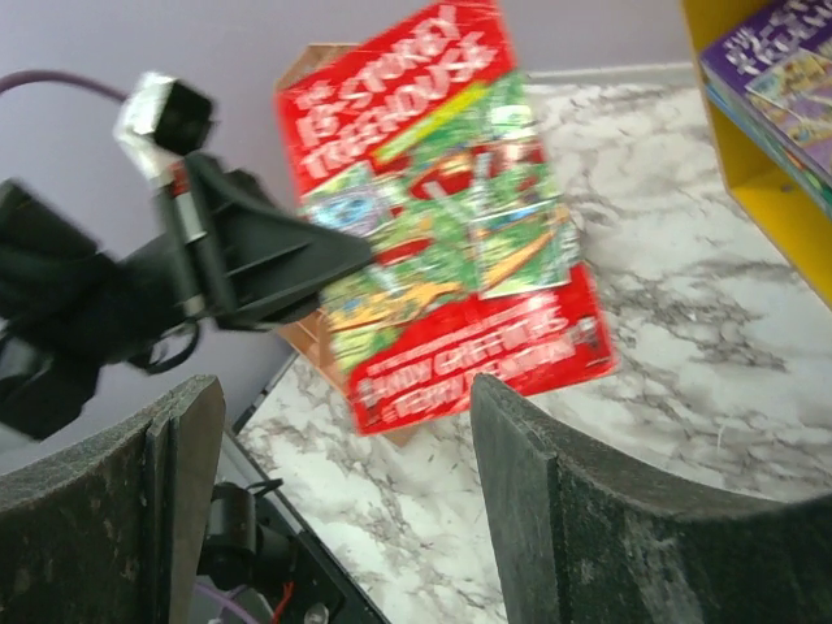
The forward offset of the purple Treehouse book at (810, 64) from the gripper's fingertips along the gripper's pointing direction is 0.280 meters.
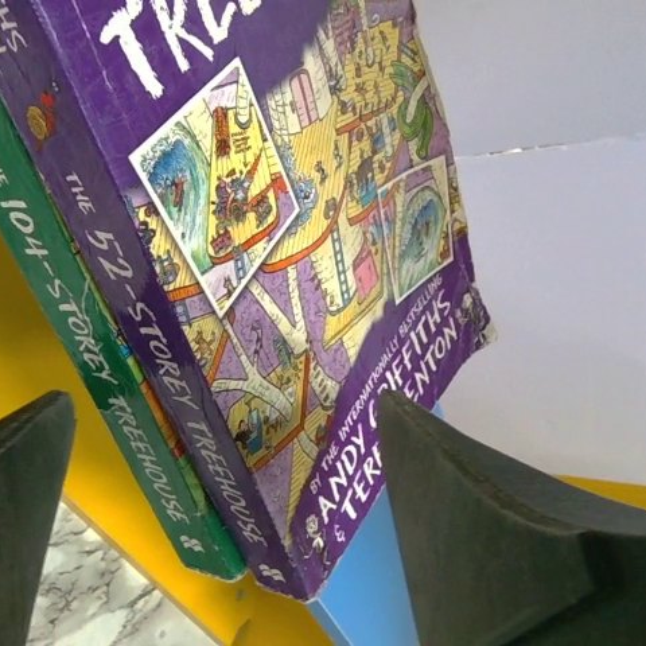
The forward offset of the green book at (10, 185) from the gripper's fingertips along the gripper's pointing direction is 0.016 meters.
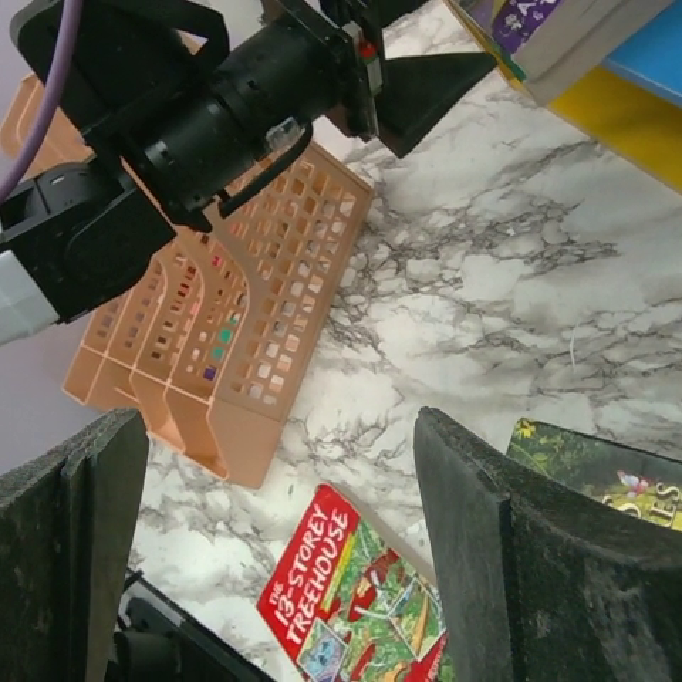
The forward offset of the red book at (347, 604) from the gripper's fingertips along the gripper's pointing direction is 0.064 meters.
